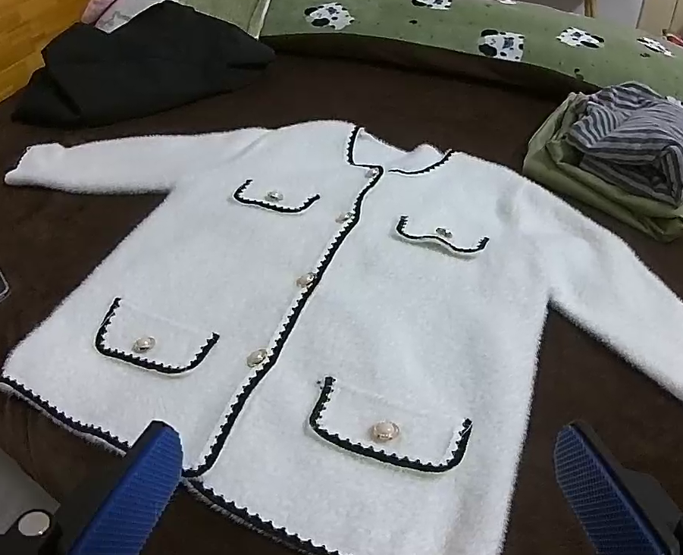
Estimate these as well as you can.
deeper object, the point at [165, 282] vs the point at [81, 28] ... point at [81, 28]
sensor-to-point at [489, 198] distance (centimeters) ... 59
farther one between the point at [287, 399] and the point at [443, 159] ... point at [443, 159]
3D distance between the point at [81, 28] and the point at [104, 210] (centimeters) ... 59
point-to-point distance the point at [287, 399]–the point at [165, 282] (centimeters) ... 19
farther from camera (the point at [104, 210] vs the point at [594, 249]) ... point at [104, 210]
